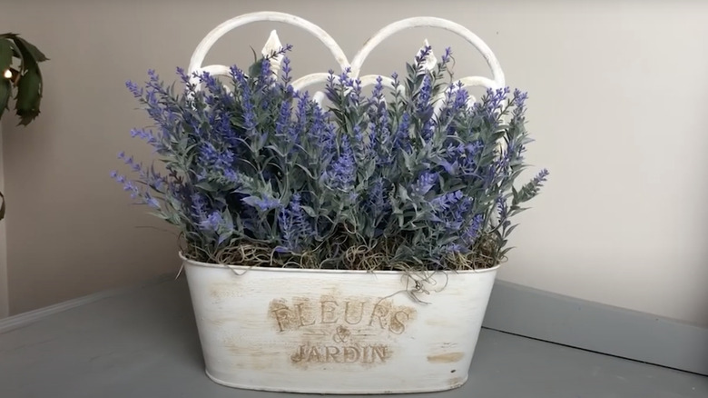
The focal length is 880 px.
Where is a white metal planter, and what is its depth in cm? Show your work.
Location: (339, 303)
Opposite edges: (337, 391), (339, 47)
Size in pixels = sqrt((339 - 337)**2 + (391 - 47)**2) = 344 px
Real size ~ 30.2 cm
Depth = focal length * real size / size in pixels = 880 * 30.2 / 344 = 77.3 cm
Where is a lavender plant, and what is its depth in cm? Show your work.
Location: (334, 170)
Opposite edges: (120, 155), (545, 177)
Size in pixels = sqrt((545 - 120)**2 + (177 - 155)**2) = 426 px
Real size ~ 36.9 cm
Depth = focal length * real size / size in pixels = 880 * 36.9 / 426 = 76.2 cm
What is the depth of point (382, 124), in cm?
76.3
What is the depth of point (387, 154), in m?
0.760
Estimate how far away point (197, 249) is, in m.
0.786
